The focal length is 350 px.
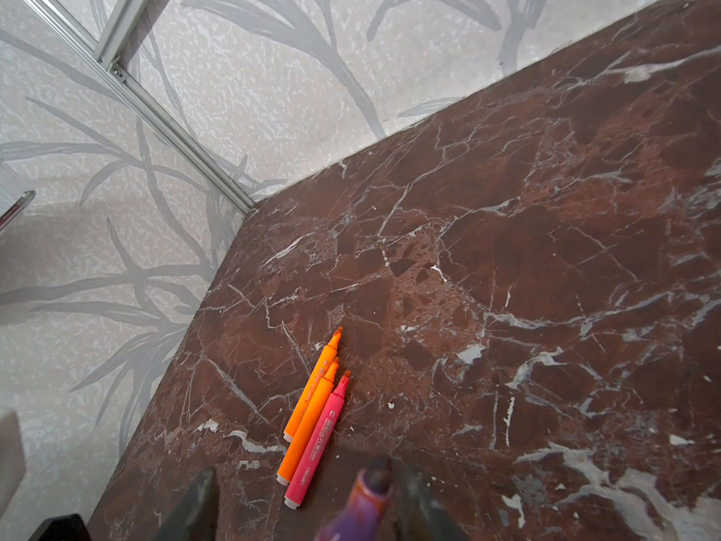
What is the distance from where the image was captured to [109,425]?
0.55 m

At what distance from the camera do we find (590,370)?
24.9cm

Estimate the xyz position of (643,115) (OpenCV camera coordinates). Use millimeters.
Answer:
(234, -122, 346)

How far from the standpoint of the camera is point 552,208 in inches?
13.30

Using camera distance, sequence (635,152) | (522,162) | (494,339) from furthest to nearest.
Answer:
(522,162), (635,152), (494,339)

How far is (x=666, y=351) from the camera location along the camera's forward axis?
0.24 metres

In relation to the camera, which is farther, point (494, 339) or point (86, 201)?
point (86, 201)

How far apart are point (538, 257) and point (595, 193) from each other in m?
0.07

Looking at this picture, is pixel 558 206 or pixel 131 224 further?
pixel 131 224

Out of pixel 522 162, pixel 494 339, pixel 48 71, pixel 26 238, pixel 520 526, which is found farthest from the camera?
pixel 48 71

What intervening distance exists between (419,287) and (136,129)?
67.5 centimetres

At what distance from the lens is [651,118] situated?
33.8cm

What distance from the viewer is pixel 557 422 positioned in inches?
9.50

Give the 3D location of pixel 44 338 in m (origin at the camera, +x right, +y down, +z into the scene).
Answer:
(-0.527, 0.106, 0.494)

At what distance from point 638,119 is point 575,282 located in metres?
0.16

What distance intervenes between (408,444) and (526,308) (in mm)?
136

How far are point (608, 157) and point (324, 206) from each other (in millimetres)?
366

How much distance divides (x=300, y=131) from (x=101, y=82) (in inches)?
15.96

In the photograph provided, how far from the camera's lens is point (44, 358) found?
0.49m

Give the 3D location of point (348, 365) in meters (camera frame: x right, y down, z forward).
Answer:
(-0.015, 0.093, 0.360)

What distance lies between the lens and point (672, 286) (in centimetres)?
25.5

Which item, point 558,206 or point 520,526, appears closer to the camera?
point 520,526

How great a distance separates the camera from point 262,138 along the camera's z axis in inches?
27.76
